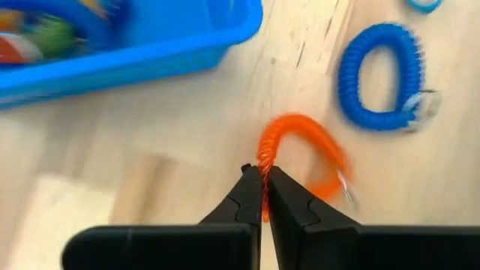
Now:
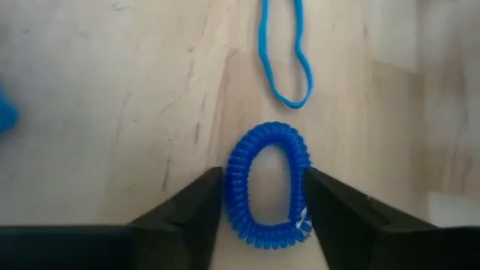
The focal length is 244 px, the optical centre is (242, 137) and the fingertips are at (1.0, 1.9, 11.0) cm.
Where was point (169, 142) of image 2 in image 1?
[305, 30]
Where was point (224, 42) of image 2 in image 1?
out of view
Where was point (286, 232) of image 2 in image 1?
[391, 118]
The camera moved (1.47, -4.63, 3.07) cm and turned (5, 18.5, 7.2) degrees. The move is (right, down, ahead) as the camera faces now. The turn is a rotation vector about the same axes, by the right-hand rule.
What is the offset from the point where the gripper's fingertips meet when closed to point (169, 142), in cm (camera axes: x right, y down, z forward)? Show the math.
Match in image 1: (305, 30)
Lens distortion: small
Without the rotation = (305, 30) rotated by (-5, -18.5, -7.2) degrees = (212, 55)
Disparity in y = 55 - 142 = -87 px
Pixels from centre = 55 - 137 = -82 px
Depth = (focal length · move down - pixels from centre · move ahead) / disparity = (244 · (-4.63) - (-82) · 3.07) / (-87) = (-1129.72 - (-251.74)) / (-87) = -877.98 / (-87) = 10.1 cm
Right of the camera = (x - centre x) · depth / focal length = (169 - 242) · 10.1 / 244 = -3.0 cm
Down from the camera = (y - centre y) · depth / focal length = (142 - 137) · 10.1 / 244 = 0.2 cm
Offset = (right, down, depth) - fingertips = (-3.0, 0.2, 10.1) - (1.0, 1.9, 11.0) = (-4.0, -1.7, -0.9) cm
Between the fingers? no
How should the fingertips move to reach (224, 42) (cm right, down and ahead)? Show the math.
Match in image 1: out of view, so can't triangulate
Estimated depth ≈ 11.5 cm
Right of the camera = (x - centre x) · depth / focal length = (224 - 242) · 11.5 / 244 = -0.8 cm
Down from the camera = (y - centre y) · depth / focal length = (42 - 137) · 11.5 / 244 = -4.5 cm
Offset = (right, down, depth) - fingertips = (-0.8, -4.5, 11.5) - (1.0, 1.9, 11.0) = (-1.8, -6.4, 0.5) cm
Between the fingers? no
